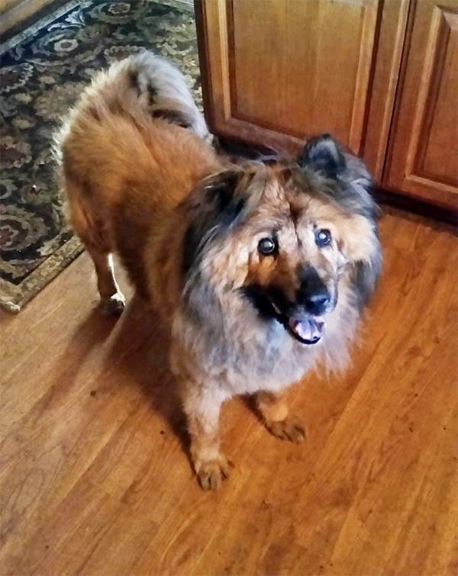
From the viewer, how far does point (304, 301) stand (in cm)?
115

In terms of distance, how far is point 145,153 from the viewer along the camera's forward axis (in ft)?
4.88

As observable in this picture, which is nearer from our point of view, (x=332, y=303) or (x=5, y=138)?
(x=332, y=303)

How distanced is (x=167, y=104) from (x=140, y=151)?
0.16m

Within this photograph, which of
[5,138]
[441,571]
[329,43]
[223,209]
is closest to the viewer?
[223,209]

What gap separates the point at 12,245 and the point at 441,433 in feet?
4.44

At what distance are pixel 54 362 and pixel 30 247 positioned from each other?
433 millimetres

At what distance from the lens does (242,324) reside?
1276mm

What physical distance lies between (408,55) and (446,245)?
0.60 meters

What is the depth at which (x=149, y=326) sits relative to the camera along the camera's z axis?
190 cm

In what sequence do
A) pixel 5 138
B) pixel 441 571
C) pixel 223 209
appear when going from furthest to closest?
pixel 5 138 → pixel 441 571 → pixel 223 209

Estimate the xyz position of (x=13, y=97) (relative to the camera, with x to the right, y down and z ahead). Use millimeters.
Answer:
(-818, -724, 2547)

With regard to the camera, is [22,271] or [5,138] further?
[5,138]

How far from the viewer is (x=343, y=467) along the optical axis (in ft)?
5.24

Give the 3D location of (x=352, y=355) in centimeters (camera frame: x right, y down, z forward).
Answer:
(33, 18, 179)

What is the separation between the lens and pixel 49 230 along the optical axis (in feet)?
6.91

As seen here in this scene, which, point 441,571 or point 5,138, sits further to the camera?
point 5,138

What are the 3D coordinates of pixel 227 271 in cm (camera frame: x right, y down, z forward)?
(0, -3, 116)

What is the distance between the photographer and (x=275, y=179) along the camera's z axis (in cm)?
114

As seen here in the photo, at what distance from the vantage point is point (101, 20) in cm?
286

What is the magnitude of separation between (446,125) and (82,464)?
1.30 meters

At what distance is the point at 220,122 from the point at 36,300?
827 mm

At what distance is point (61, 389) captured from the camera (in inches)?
69.4
